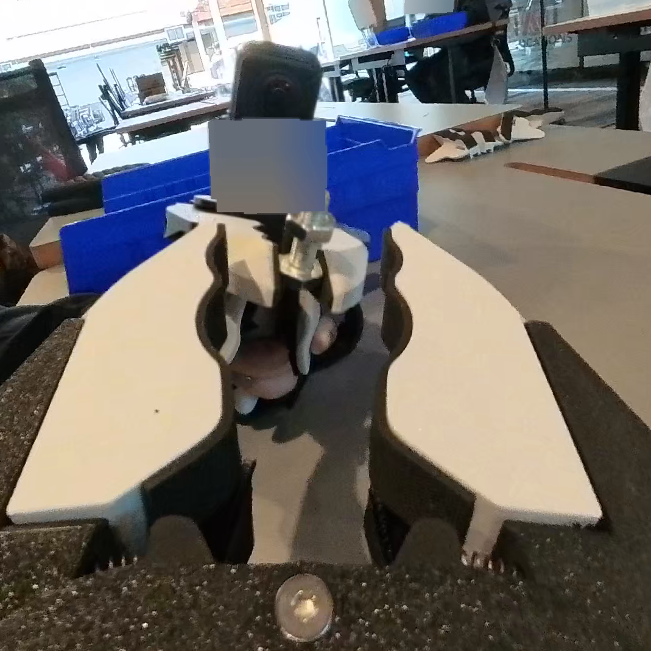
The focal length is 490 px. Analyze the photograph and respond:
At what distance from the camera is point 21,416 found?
7.3 cm

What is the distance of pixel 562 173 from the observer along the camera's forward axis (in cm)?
52.7

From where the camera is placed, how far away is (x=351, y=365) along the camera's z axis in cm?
29.9

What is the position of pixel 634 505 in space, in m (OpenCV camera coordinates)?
(0.038, 0.021, 0.066)

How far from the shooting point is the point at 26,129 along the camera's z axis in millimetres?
1270

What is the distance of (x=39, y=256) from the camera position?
0.595 metres

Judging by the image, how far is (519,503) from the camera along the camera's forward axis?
2.59 inches

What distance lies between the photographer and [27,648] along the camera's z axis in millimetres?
48

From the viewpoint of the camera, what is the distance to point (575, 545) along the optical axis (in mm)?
62

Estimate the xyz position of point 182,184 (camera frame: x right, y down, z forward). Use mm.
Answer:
(-162, -162, 526)

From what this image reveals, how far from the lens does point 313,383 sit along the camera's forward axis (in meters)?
0.292

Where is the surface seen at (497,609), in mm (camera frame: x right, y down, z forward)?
(17, 27, 53)
